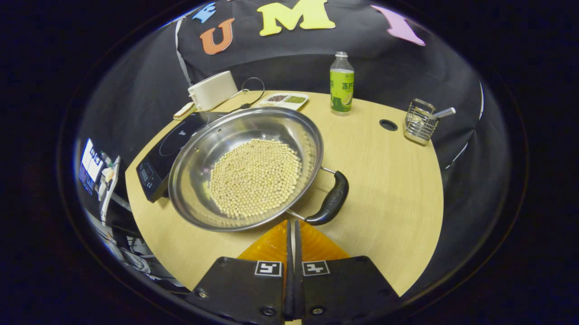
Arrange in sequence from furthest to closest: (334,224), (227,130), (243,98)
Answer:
(243,98) → (227,130) → (334,224)

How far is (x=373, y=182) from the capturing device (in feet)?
0.765

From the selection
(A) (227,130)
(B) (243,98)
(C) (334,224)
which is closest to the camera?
(C) (334,224)

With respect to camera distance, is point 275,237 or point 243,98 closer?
point 275,237

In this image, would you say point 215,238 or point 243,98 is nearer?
point 215,238

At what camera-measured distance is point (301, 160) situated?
24.9cm

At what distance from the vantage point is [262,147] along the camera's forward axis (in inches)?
11.59

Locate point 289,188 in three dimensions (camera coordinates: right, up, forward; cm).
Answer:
(-0.3, -4.1, 22.6)

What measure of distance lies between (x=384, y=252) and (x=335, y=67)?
450 mm

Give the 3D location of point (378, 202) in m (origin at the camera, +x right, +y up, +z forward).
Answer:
(0.149, -0.070, 0.206)

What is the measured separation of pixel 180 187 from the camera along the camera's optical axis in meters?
0.203

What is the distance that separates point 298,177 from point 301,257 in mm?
164

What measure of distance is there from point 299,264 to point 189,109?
843 mm

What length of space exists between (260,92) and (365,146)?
1.850 feet

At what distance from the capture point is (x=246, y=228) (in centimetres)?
13.6

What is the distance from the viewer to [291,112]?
0.263 m

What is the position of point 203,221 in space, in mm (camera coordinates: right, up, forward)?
(-123, -89, 162)

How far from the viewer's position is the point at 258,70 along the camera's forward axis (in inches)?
22.99

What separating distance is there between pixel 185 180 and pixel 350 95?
1.476 ft

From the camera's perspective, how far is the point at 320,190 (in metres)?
0.240

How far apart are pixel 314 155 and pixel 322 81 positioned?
1.789 ft

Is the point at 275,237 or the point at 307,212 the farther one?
the point at 307,212

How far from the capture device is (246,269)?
2.28 inches
